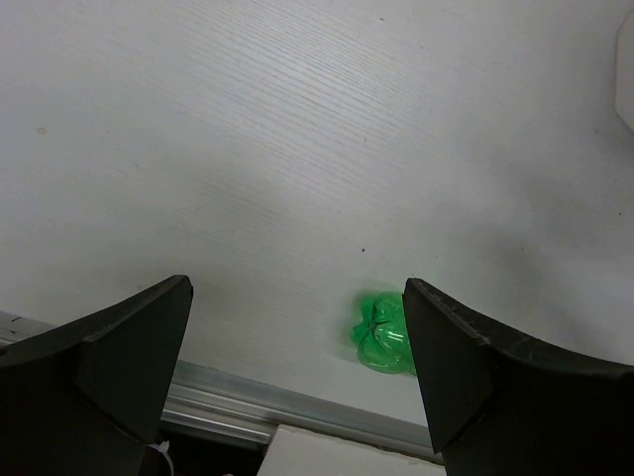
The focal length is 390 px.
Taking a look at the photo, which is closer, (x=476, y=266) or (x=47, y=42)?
(x=47, y=42)

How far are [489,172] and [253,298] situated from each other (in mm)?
217

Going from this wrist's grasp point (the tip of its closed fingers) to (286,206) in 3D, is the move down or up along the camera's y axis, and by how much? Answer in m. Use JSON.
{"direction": "up", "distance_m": 0.043}

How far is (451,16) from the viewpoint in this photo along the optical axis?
285 mm

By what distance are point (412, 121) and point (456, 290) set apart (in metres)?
0.147

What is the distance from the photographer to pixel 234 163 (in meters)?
0.277

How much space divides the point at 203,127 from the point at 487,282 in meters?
0.266

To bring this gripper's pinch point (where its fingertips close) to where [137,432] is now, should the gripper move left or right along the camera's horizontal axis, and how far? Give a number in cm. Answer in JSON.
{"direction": "left", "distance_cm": 4.2}

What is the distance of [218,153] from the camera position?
27.4 cm

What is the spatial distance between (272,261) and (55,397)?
22.6 centimetres

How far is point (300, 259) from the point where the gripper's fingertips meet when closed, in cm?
15.2

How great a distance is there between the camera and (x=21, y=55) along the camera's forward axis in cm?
23.9

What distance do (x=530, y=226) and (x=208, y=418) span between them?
318 mm

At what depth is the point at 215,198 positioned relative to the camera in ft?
0.918

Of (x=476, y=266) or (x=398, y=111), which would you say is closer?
(x=398, y=111)

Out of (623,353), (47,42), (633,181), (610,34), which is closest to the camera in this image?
(47,42)

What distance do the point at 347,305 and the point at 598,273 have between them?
24.6cm

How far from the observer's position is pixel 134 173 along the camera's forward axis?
0.266 metres

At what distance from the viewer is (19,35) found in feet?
0.777

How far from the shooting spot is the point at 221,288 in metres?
0.294

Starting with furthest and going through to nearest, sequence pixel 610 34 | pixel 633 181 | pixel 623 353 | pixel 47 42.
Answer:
pixel 623 353 > pixel 633 181 > pixel 610 34 > pixel 47 42

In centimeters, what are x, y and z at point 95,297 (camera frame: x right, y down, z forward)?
(-15.4, 4.0, 27.8)

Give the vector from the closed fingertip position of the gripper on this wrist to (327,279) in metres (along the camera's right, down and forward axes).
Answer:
(0.020, 0.013, 0.160)

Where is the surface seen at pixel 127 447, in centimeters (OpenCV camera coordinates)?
(-4.8, 5.4, 10.1)

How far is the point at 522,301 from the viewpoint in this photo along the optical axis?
351 mm

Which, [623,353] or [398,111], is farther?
[623,353]

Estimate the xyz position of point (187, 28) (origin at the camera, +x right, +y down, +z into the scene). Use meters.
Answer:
(-0.080, -0.140, 0.254)
